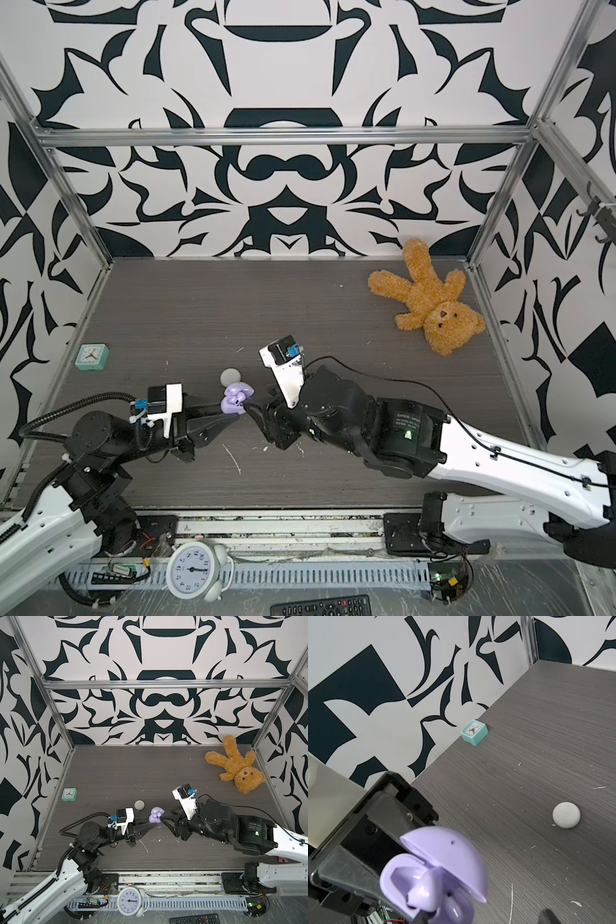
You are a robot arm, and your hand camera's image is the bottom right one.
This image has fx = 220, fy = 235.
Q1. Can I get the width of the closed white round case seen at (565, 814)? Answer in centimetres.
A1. 5.1 cm

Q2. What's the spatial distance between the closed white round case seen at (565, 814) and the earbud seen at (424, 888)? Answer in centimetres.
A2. 36.5 cm

